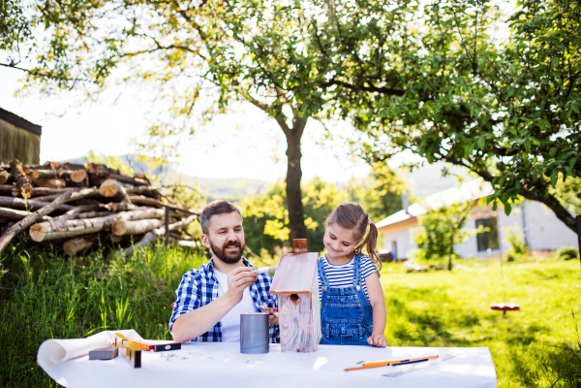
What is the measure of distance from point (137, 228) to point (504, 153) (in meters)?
5.20

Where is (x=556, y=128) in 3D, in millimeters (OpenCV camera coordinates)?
(2469, -607, 4035)

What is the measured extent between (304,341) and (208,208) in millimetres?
1076

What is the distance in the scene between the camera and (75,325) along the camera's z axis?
4.40 metres

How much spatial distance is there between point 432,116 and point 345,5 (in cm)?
173

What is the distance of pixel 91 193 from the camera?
261 inches

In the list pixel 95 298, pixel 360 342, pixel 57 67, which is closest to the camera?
pixel 360 342

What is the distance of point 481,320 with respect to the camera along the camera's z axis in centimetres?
717

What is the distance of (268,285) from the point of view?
9.36ft

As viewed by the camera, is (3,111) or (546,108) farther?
(3,111)

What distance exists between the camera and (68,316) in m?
4.34

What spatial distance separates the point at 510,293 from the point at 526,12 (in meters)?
6.26

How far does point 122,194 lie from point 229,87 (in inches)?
114

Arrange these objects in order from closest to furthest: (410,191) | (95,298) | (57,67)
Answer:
1. (95,298)
2. (57,67)
3. (410,191)

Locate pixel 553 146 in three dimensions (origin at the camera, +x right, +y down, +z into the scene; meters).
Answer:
(2.21, -0.40, 3.65)

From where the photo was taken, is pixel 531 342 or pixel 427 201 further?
pixel 427 201

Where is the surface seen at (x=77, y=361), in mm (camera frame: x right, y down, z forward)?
(-827, 650, 1691)

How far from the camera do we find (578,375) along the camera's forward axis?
3824mm

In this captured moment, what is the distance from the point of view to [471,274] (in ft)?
44.2

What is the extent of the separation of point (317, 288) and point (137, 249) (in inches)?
191

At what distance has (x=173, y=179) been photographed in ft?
35.3
